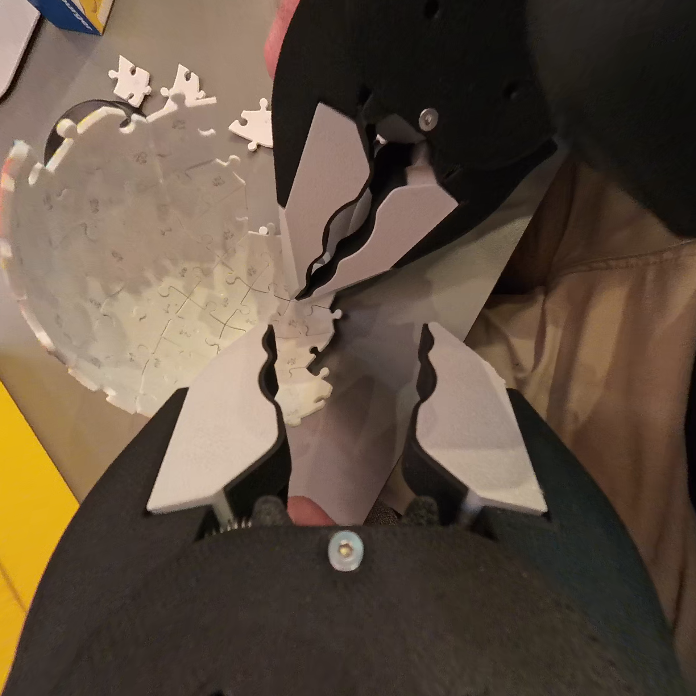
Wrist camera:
Operator: Which is farther out, the point at (339, 626) or the point at (16, 547)?
Robot: The point at (16, 547)
Operator: Find the distance between the point at (643, 224) and the camera. A rough figure will do. Don't use digits.
Robot: Sixteen centimetres
Operator: Which is at less depth: the point at (324, 310) or the point at (413, 185)?
Robot: The point at (413, 185)
Operator: In this picture, how far from the camera is the point at (418, 671)? A rough figure will do. Don't use digits.
Robot: Four centimetres
Operator: i need the depth for the point at (145, 74)
A rough figure will do. Don't use digits.
Robot: Twenty-one centimetres
Operator: What is the true 3D distance from the point at (643, 224) to the point at (413, 185)? A rough figure will do. Don't use digits.
Robot: Fifteen centimetres
Operator: What's the straight distance from the point at (339, 626) over to the point at (16, 547)? A rough figure will do. Don't use digits.
Robot: Twenty-two centimetres
